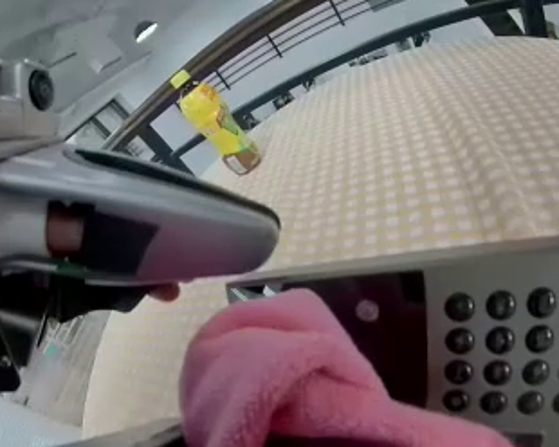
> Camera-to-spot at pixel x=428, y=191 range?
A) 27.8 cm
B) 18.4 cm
A)
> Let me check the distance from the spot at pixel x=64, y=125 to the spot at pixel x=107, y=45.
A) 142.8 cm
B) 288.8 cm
A)
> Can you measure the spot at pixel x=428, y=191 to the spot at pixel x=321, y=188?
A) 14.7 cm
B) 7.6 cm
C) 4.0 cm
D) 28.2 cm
A)
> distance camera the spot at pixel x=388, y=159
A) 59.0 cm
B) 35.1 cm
B)
